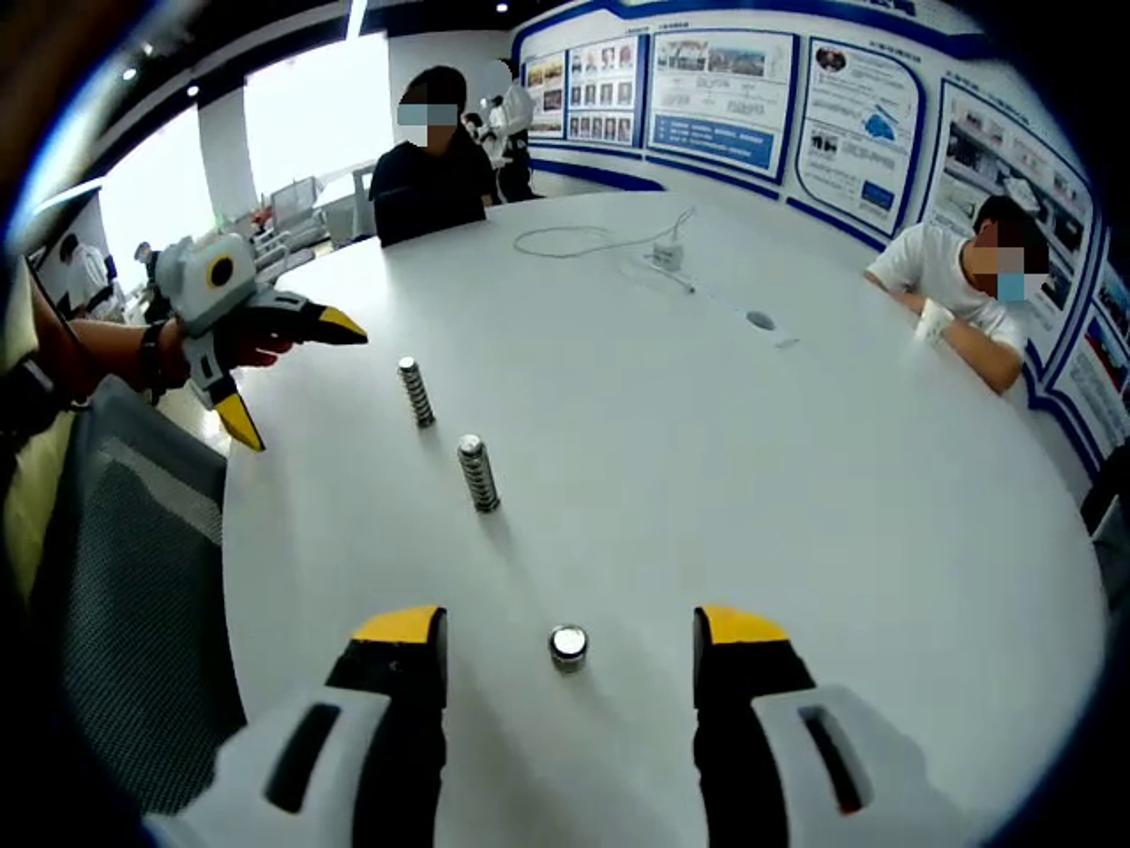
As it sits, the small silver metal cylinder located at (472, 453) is 58 mm tall.
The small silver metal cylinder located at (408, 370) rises 56 mm from the table.
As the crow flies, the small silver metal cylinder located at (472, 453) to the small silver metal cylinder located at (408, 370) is 94 mm.
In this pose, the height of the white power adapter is 36 mm.
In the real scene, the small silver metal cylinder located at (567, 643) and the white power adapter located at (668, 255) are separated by 482 mm, point to point.
